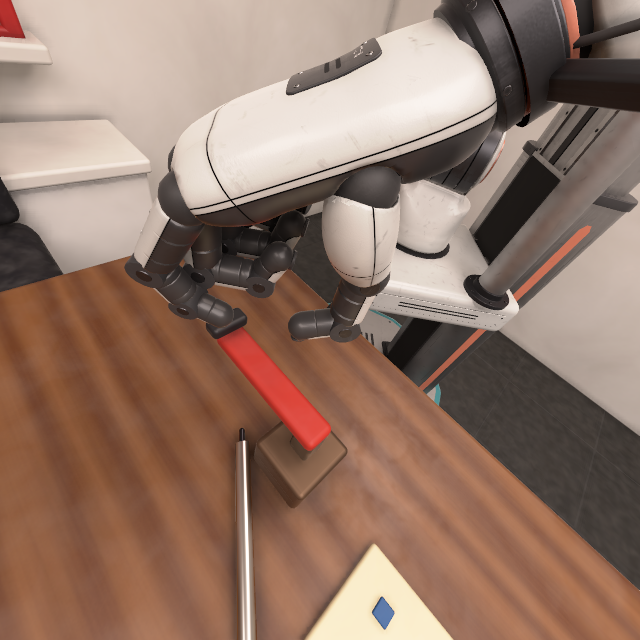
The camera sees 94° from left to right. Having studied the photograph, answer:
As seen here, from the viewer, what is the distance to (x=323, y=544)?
29.6cm

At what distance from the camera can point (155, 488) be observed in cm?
29.4

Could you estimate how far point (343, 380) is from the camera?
16.61 inches

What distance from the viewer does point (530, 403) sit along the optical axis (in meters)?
1.488

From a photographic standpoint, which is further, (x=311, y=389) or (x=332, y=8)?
(x=332, y=8)

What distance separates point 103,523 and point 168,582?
0.079m

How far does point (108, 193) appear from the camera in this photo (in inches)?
34.78

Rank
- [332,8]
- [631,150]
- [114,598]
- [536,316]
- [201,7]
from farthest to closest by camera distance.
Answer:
[536,316]
[332,8]
[201,7]
[631,150]
[114,598]

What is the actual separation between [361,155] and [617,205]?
0.603m

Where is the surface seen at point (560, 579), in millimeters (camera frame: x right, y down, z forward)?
(261, 281, 324)

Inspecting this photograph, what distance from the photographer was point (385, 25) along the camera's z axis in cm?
151.5

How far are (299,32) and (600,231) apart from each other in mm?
1399

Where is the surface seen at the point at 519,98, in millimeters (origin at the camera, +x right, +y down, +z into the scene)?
(77, -85, 115)

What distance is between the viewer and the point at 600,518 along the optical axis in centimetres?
118.9

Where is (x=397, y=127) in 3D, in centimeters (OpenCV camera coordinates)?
(2.9, -7.2, 11.1)

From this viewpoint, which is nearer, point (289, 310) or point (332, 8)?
point (289, 310)

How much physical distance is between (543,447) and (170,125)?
2065mm

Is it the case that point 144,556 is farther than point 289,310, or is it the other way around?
point 289,310

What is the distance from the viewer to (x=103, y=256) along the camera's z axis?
3.271 ft

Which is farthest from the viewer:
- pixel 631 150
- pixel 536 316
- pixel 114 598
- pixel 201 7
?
pixel 536 316

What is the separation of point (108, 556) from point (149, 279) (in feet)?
0.829

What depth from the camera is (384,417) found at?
15.73 inches

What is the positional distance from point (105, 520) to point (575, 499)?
1.649 meters
